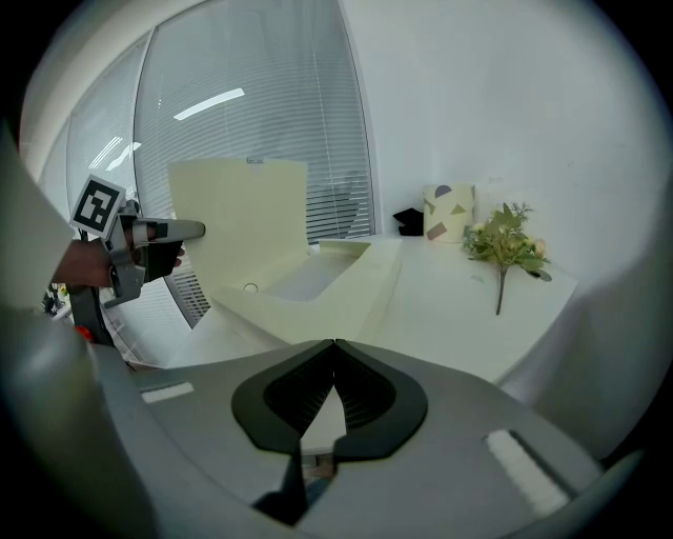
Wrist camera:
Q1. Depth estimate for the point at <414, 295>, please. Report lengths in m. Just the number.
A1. 0.249

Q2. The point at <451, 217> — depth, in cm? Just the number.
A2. 41.7

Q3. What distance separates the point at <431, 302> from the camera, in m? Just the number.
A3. 0.225

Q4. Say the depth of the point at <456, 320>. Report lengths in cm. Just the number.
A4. 18.1

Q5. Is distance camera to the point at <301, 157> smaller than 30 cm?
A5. no

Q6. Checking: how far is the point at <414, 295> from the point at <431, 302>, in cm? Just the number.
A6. 3.1

